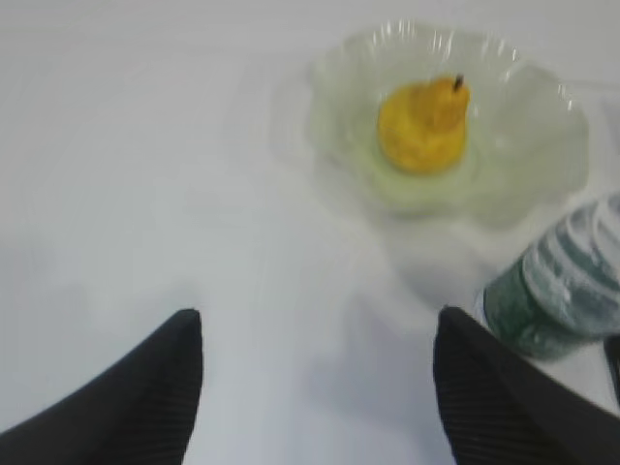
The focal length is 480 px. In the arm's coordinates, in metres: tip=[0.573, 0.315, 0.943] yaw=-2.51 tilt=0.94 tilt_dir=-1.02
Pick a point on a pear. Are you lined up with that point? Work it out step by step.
Pear: pixel (423, 125)
Where the gripper would land if lowered vertically: (277, 442)
Offset right in the image ≈ 0.093 m
Offset up in the image ≈ 0.203 m
Image right, in the arm's axes = (cos(yaw), sin(yaw)) = (cos(-2.51), sin(-2.51)) = (-0.807, -0.590)
Image up, in the arm's axes = (-sin(yaw), cos(yaw)) = (0.590, -0.807)
Move = offset right · image right + offset up · image up = 0.093 · (-0.807, -0.590) + 0.203 · (0.590, -0.807) = (0.045, -0.219) m
New position = tip + move = (0.573, 0.315) + (0.045, -0.219) = (0.618, 0.096) m
Length of the move = √(0.045² + (-0.219)²) = 0.224 m
Lined up (within 0.02 m)? 0.224 ≥ 0.02, so no
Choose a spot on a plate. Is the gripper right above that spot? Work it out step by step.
Plate: pixel (542, 127)
Where the gripper would land if lowered vertically: (277, 442)
Offset right in the image ≈ 0.202 m
Offset up in the image ≈ 0.232 m
Image right, in the arm's axes = (cos(yaw), sin(yaw)) = (cos(-2.51), sin(-2.51)) = (-0.807, -0.590)
Image up, in the arm's axes = (-sin(yaw), cos(yaw)) = (0.590, -0.807)
Move = offset right · image right + offset up · image up = 0.202 · (-0.807, -0.590) + 0.232 · (0.590, -0.807) = (-0.026, -0.306) m
New position = tip + move = (0.573, 0.315) + (-0.026, -0.306) = (0.547, 0.009) m
Length of the move = √((-0.026)² + (-0.306)²) = 0.307 m
Lined up (within 0.02 m)? 0.307 ≥ 0.02, so no
